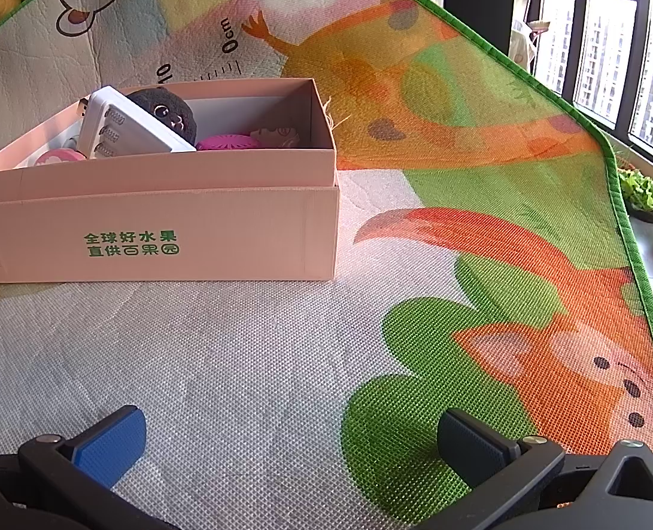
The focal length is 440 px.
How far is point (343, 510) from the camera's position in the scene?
0.407 feet

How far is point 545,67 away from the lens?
3059 millimetres

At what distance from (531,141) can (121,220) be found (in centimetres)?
36.8

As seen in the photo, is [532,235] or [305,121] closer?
[532,235]

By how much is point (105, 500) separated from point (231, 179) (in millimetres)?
152

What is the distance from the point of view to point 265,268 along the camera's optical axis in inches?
8.51

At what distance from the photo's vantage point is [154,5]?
0.490m

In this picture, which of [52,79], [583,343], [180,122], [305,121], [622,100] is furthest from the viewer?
[622,100]

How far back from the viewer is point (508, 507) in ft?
0.198

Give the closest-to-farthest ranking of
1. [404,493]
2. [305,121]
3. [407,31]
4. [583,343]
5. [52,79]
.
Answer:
[404,493], [583,343], [305,121], [407,31], [52,79]

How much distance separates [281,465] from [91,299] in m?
0.132

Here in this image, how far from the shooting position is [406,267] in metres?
0.240

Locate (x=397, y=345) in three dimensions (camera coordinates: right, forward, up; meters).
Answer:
(0.031, 0.188, -0.034)

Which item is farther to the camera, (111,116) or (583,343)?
(111,116)

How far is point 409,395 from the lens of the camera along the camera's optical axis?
0.542 ft

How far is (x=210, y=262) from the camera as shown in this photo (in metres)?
0.212

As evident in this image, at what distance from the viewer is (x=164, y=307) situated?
20.0 centimetres

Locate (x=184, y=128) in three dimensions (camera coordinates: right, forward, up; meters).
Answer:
(-0.095, 0.286, 0.095)

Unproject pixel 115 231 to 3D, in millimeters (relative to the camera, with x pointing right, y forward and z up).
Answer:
(-101, 197, 18)

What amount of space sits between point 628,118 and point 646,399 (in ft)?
9.230

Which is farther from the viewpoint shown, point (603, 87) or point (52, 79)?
point (603, 87)

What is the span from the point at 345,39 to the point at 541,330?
38.5 cm

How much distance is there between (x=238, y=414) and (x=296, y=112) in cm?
26.8
